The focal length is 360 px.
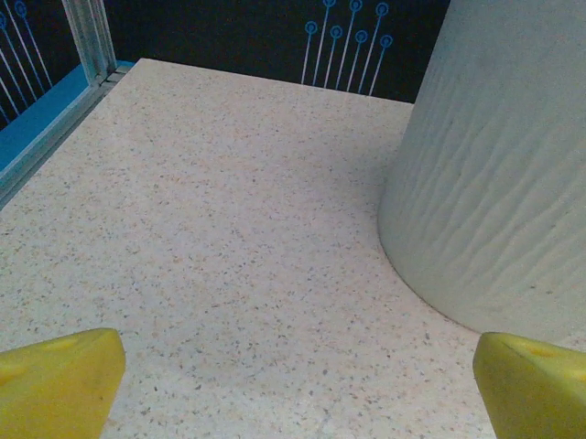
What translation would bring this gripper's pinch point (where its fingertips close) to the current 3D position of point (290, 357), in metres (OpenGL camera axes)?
(-0.003, -0.070, -0.176)

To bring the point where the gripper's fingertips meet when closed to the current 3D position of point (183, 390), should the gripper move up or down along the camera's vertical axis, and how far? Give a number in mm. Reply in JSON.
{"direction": "down", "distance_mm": 84}

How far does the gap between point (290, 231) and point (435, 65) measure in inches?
7.47

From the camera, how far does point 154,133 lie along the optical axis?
1.416ft

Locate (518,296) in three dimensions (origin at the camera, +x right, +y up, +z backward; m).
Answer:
(0.168, -0.058, -0.263)

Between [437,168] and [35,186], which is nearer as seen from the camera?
[437,168]

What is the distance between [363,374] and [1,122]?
476 mm

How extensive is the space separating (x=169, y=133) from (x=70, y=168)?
0.385ft

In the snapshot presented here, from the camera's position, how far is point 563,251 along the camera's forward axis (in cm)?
21.6

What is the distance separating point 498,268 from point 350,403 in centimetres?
14.3

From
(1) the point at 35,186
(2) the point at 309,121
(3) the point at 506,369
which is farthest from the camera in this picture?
(2) the point at 309,121

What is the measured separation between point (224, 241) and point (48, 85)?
0.358 meters

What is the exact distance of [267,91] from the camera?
1.762 feet

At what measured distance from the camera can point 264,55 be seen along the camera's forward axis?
0.541 metres

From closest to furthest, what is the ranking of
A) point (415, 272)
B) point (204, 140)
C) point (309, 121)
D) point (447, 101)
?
point (447, 101), point (415, 272), point (204, 140), point (309, 121)

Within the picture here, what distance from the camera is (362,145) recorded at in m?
0.472

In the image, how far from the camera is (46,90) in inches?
18.49

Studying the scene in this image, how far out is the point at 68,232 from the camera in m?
0.318

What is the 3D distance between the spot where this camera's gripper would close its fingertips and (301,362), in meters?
0.190

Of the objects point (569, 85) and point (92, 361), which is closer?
point (92, 361)

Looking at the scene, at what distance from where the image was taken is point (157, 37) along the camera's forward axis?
21.06 inches

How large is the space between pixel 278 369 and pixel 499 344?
20.5 cm

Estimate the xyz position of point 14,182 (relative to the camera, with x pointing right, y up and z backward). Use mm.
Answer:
(-279, 37, -352)

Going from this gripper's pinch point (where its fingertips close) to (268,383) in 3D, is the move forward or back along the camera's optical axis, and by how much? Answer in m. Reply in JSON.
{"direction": "forward", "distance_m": 0.161}

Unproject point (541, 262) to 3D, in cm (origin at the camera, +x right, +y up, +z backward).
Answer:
(16.3, -2.9, -23.1)

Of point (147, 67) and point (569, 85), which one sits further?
point (147, 67)

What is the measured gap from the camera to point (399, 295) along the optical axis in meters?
0.321
